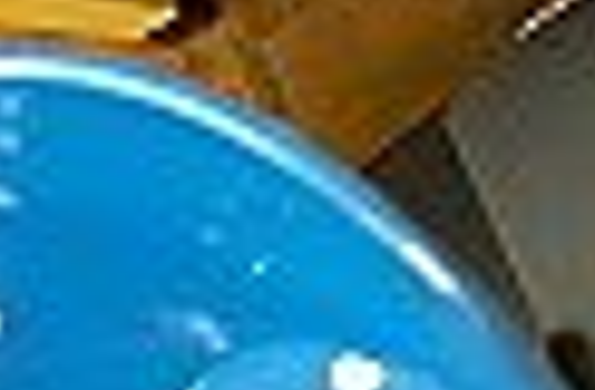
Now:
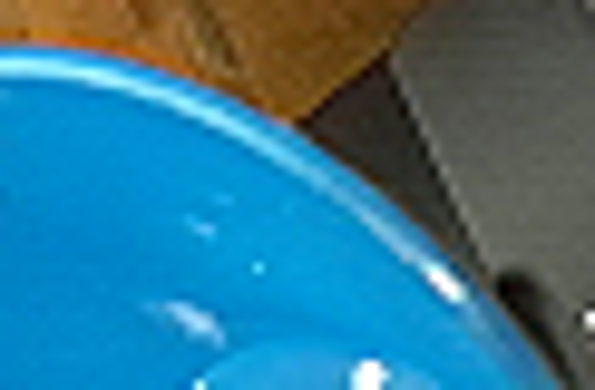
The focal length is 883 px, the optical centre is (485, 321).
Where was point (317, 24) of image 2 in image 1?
[367, 77]
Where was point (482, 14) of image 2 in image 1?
[538, 76]
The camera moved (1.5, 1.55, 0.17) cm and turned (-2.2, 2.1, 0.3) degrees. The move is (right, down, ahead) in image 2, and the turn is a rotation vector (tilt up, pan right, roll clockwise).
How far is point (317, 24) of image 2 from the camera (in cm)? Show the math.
In image 1: (367, 77)
Lens distortion: small
With the camera's turn undone = (367, 77) rotated by (2.2, -2.1, -0.3) degrees = (331, 39)
Disparity in y = 39 - 24 = 15 px
Pixels from centre = 39 - 321 = -282 px
Depth = (focal length · move down - pixels from centre · move ahead) / disparity = (883 · 1.55 - (-282) · 0.17) / 15 = (1368.65 - (-47.94)) / 15 = 1416.59 / 15 = 94.4 cm
